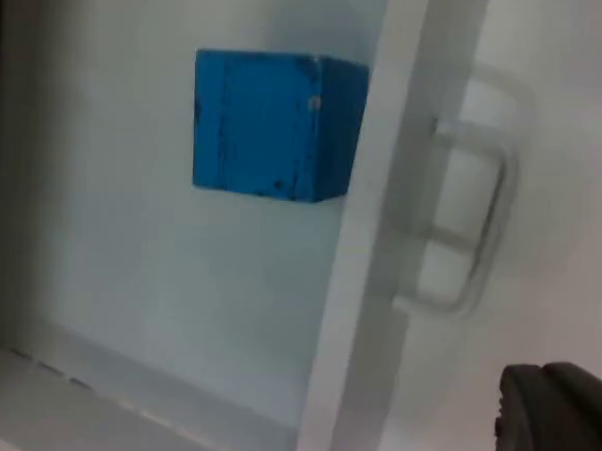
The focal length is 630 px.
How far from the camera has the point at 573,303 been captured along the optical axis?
21.9 cm

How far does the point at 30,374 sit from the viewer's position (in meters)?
0.348

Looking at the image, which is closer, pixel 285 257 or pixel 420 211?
pixel 420 211

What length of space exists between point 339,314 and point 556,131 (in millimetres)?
96

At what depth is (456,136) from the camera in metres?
0.238

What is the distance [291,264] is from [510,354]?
0.334 feet

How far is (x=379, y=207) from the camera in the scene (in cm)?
19.8

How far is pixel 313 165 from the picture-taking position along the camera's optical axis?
21.4 cm

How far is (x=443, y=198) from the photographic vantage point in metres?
0.243

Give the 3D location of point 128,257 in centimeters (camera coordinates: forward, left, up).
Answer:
(33.0, 9.0, -1.7)

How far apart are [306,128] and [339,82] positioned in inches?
0.85

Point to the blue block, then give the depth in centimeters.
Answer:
(274, 122), 21.8 centimeters

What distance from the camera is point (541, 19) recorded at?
217 millimetres

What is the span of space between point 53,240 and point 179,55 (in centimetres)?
12.6

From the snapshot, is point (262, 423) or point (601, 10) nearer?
point (601, 10)

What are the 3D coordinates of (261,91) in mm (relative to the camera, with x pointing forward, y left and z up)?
(218, 14, 46)

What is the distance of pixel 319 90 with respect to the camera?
0.683ft

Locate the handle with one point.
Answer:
(497, 217)

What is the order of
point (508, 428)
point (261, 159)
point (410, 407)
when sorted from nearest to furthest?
point (508, 428), point (261, 159), point (410, 407)
